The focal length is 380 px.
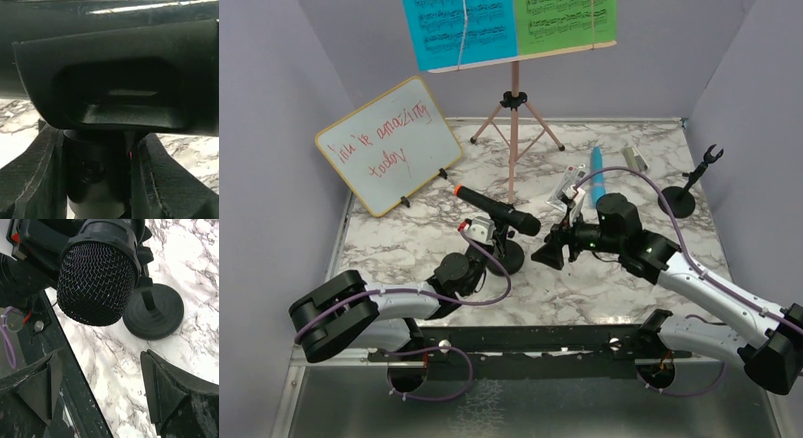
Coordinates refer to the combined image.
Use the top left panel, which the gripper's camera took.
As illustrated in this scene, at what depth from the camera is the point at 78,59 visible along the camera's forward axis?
8.0 cm

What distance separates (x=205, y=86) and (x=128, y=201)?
5.7 centimetres

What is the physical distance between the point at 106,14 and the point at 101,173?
0.166 ft

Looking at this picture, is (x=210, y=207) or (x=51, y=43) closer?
(x=210, y=207)

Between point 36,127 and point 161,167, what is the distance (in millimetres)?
280

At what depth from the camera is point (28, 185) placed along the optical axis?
8.6 cm

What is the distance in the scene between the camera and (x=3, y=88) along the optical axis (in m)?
0.097

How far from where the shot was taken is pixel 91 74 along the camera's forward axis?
0.270ft

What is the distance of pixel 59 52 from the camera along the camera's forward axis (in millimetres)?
81

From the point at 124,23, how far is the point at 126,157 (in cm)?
4.7

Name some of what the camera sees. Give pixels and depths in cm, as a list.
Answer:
- black microphone (126, 32): 7.7 cm

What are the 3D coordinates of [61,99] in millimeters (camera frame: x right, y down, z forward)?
(-11, -2, 87)

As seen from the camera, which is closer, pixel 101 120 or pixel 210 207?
pixel 210 207

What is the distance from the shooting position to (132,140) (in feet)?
0.385

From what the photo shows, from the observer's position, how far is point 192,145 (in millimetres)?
364

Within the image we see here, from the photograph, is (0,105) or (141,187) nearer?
(141,187)

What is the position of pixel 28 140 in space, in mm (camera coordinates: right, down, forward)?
(-75, 28, 353)

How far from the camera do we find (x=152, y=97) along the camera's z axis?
84 millimetres
